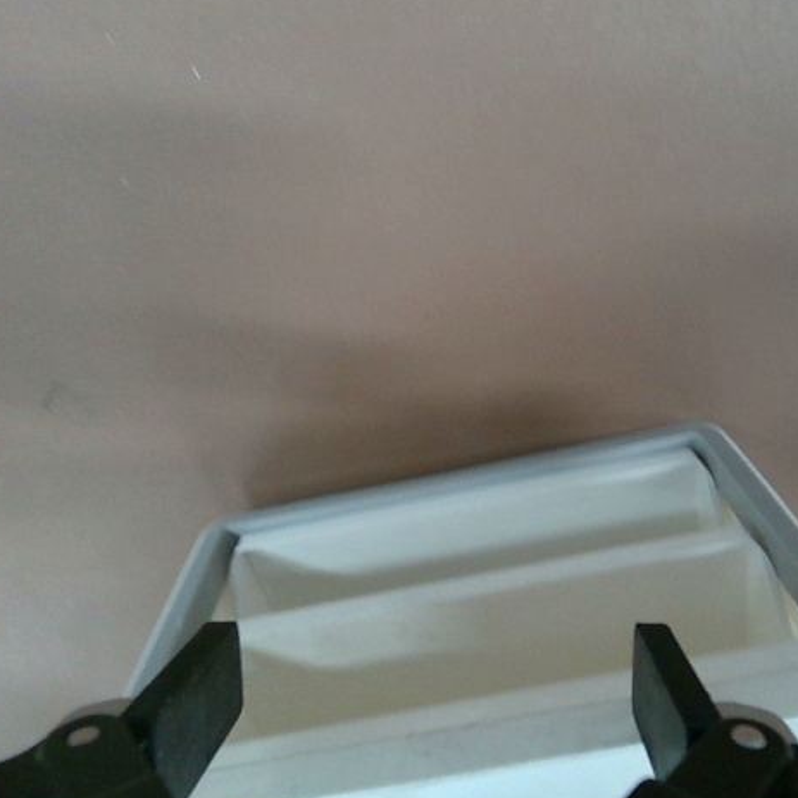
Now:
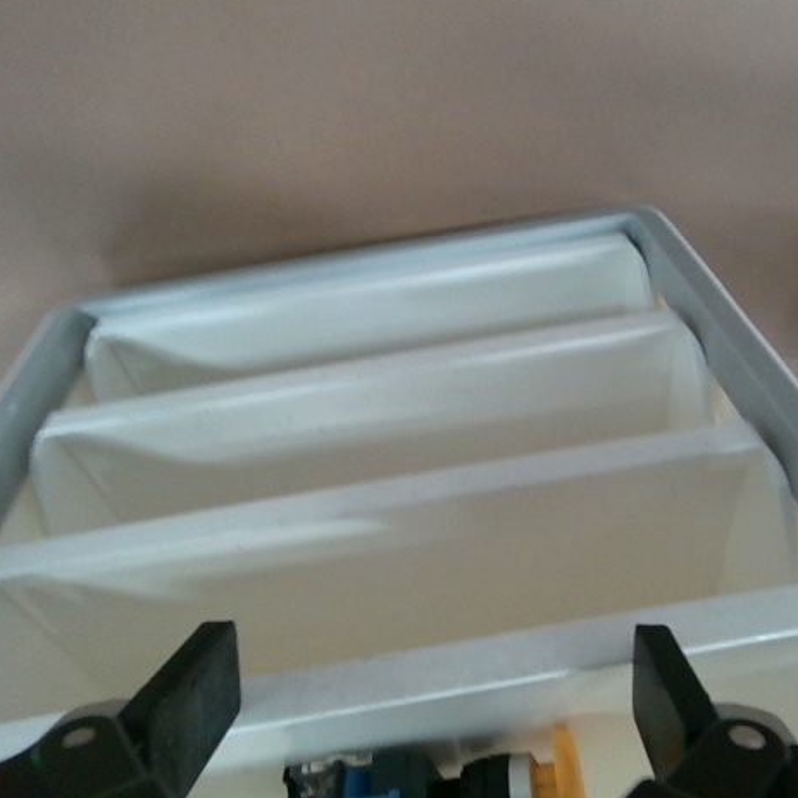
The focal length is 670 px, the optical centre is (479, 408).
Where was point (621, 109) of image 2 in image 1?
[678, 349]
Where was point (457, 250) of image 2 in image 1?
[544, 469]
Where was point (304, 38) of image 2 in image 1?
[418, 315]
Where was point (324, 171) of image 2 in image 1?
[431, 409]
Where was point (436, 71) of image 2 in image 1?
[523, 331]
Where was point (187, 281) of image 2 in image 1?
[314, 501]
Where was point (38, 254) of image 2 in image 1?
[197, 482]
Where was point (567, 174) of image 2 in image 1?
[636, 402]
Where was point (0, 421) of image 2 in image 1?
[169, 633]
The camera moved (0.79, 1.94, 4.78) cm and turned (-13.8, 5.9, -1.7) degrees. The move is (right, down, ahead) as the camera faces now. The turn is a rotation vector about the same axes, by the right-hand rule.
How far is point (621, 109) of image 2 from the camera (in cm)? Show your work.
Match in image 1: (678, 349)
Lens distortion: small
Without the rotation = (678, 349) rotated by (13.8, -5.9, 1.7) degrees = (617, 188)
Parallax in y = 188 - 109 = 79 px
Pixels from centre = 188 - 408 = -220 px
Depth = (focal length × move down - pixels from centre × move ahead) / parallax = (670 × 1.94 - (-220) × 4.78) / 79 = (1299.8 - (-1051.6)) / 79 = 2351.4 / 79 = 29.8 cm
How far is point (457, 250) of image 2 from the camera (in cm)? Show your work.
Match in image 1: (544, 469)
Lens distortion: small
Without the rotation = (544, 469) rotated by (13.8, -5.9, 1.7) degrees = (475, 308)
Parallax in y = 308 - 250 = 58 px
Pixels from centre = 308 - 408 = -100 px
Depth = (focal length × move down - pixels from centre × move ahead) / parallax = (670 × 1.94 - (-100) × 4.78) / 58 = (1299.8 - (-478)) / 58 = 1777.8 / 58 = 30.7 cm
